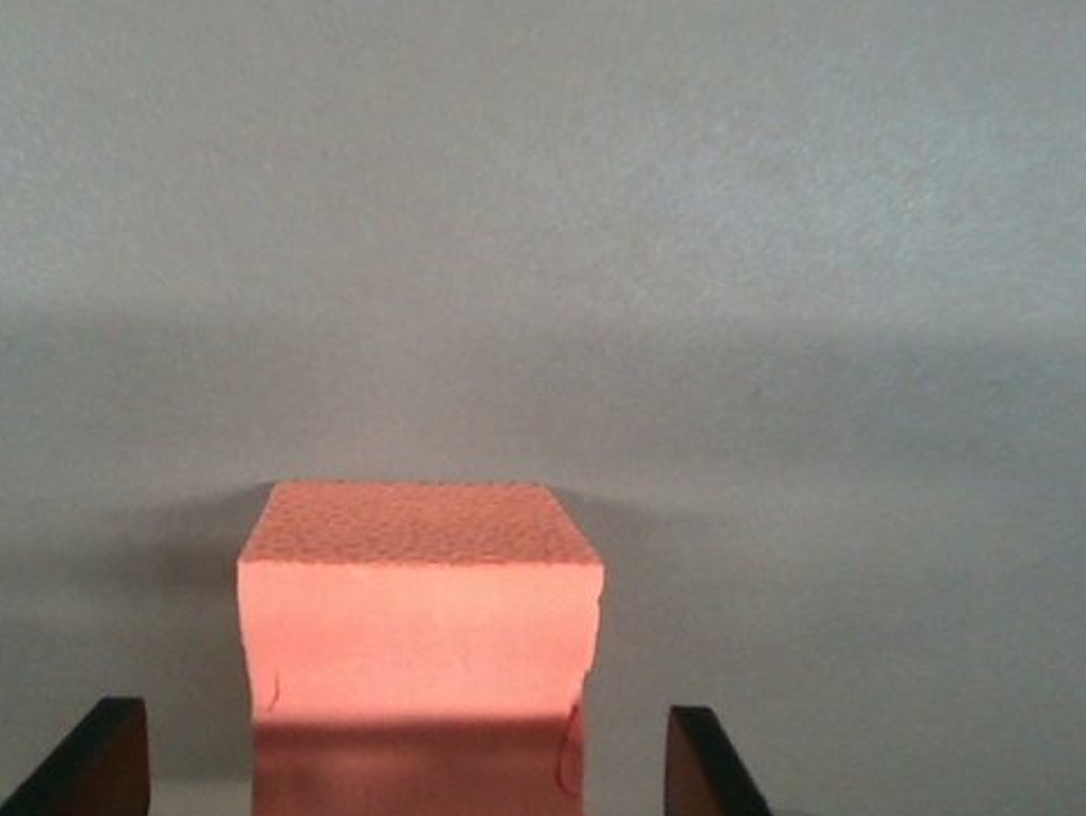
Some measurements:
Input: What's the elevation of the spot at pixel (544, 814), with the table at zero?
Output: 5.8 centimetres
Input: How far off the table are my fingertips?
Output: 3.5 centimetres
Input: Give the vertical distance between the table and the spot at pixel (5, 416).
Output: 0.0 centimetres
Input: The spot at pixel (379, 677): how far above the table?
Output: 5.9 centimetres
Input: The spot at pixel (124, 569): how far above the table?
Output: 0.0 centimetres
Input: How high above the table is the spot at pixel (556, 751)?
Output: 5.7 centimetres
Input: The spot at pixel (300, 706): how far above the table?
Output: 5.9 centimetres
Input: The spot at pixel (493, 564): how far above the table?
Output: 5.6 centimetres
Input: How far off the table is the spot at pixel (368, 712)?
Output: 5.9 centimetres
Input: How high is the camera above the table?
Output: 18.9 centimetres
